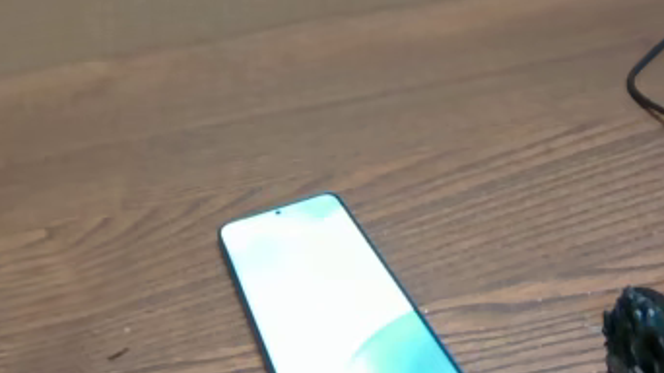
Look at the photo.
From fingertips to the phone located at (344,321), what's the distance (centimetres)? Round it. Format: JSON
Answer: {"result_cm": 21}
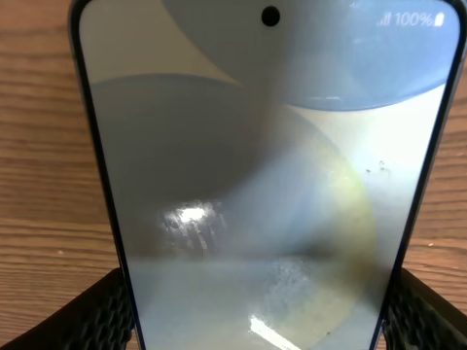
From fingertips to the phone located at (268,166), what's the distance (centimetres)? Round it. Format: JSON
Answer: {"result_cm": 4}
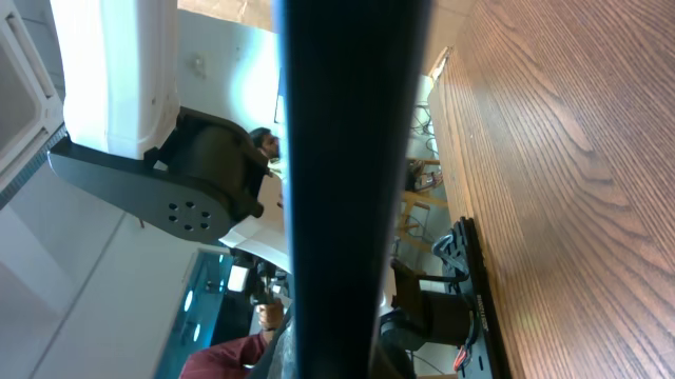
From fingertips to the dark bar located at (348,158), what's the distance (centimetres)? Round it. Format: JSON
Answer: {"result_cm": 6}
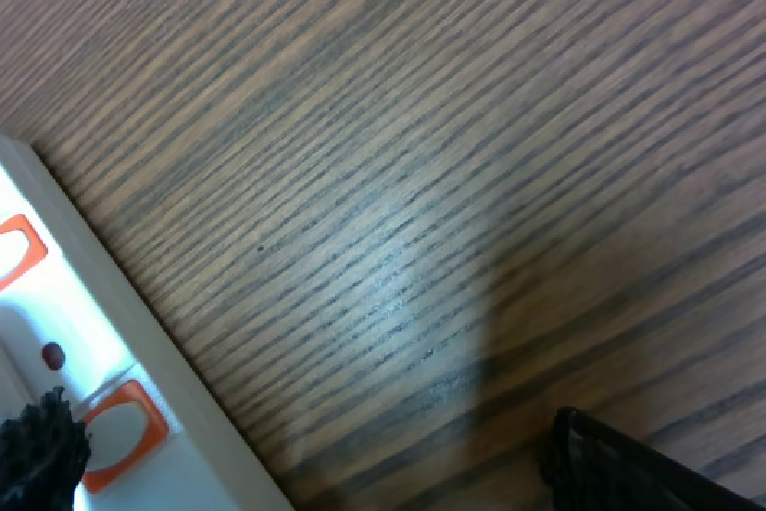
From fingertips to the socket located at (9,325), what's the distance (centimetres)? Round it. Format: JSON
Answer: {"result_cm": 8}
